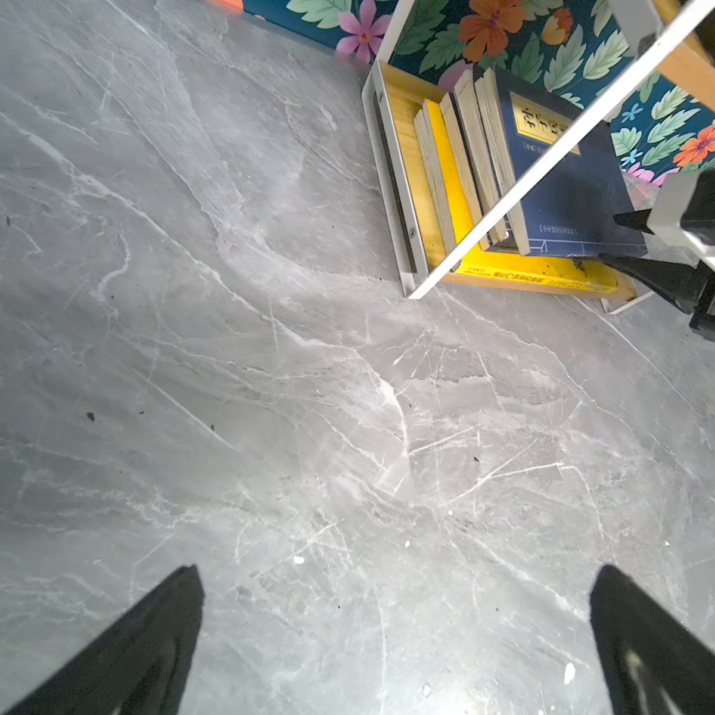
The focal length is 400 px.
How far apart sideways are the gripper tips and the yellow label near [543, 125], and in what direction? -> Close to 0.120m to the right.
Fingertips to the navy book near [567, 210], what's the distance? -> About 0.315m.
Is the gripper going to be short of the yellow label near [543, 125] even after moving 0.1m in the direction it points? Return a boolean. -> true
